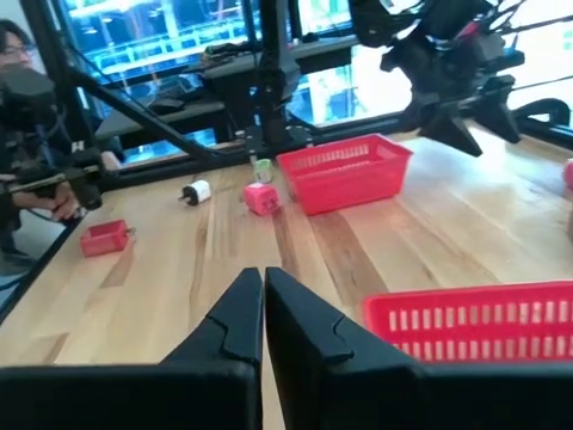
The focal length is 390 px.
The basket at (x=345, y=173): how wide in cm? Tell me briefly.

My estimate is 15 centimeters.

